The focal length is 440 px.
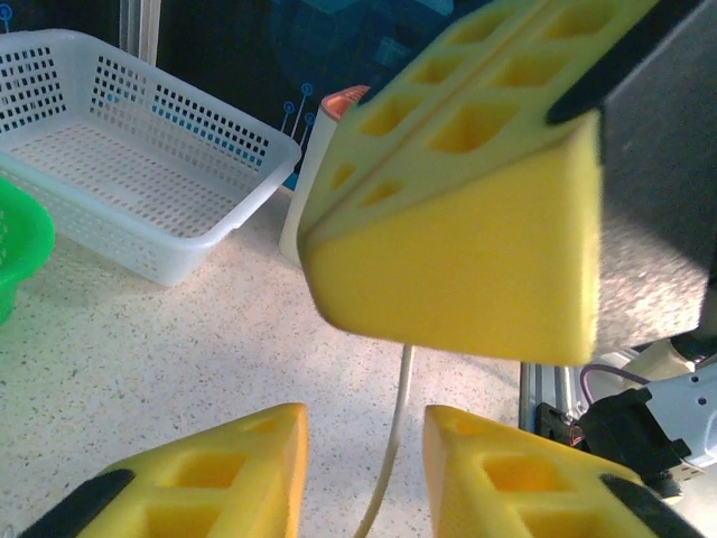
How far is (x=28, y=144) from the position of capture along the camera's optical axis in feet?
1.721

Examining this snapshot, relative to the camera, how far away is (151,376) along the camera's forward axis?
0.388 metres

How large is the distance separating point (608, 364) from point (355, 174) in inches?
27.36

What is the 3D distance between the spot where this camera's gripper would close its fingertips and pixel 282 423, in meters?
0.021

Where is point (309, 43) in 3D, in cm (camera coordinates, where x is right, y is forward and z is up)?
(-6.8, 60.5, 31.4)

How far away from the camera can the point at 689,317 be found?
0.232 feet

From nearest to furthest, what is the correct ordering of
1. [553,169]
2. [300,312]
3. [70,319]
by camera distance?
[553,169] < [70,319] < [300,312]

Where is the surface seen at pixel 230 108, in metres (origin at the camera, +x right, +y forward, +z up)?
(-0.165, 0.560, 0.206)

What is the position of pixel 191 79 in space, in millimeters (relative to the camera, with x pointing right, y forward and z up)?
(-268, 693, 303)

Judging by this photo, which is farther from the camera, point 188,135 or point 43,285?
point 188,135

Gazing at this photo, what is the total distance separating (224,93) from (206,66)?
0.046 m

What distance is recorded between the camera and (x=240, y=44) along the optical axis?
25.09 inches

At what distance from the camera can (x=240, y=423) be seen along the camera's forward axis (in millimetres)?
80

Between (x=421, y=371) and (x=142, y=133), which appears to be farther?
(x=142, y=133)

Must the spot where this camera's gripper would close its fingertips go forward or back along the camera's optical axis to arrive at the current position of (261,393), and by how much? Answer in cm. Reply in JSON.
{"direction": "forward", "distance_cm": 32.2}

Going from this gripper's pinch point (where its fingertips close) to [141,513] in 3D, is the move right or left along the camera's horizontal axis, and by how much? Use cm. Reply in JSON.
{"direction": "left", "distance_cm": 2.9}

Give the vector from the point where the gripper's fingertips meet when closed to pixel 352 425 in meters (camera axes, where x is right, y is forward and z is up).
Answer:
(-0.007, 0.335, -0.120)

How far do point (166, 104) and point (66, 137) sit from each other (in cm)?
13.3

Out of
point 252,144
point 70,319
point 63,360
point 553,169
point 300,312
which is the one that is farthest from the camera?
point 252,144

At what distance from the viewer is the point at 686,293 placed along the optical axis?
6.7 cm

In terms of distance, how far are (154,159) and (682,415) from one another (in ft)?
2.128

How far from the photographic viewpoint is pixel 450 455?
2.72 inches

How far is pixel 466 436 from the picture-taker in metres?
0.075

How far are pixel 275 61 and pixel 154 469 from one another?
2.187 ft

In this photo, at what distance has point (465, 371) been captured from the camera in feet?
1.765

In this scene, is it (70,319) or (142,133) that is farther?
(142,133)

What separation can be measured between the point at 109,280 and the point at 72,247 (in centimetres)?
5.8
